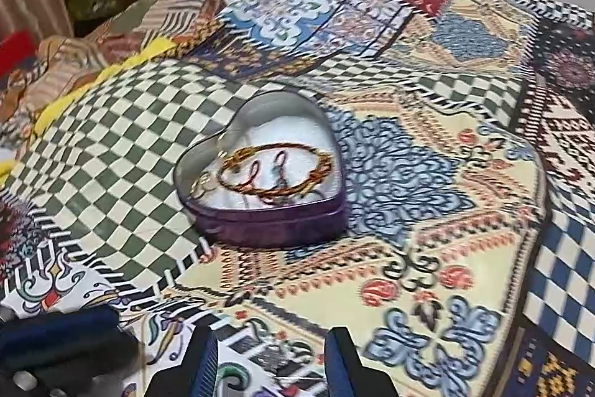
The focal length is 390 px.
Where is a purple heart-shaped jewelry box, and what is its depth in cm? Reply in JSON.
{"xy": [310, 222], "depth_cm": 19.4}
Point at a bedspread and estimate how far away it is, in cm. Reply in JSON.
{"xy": [528, 264], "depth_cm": 16.0}
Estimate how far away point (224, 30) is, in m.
0.39
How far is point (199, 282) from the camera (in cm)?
20.1
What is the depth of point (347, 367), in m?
0.10
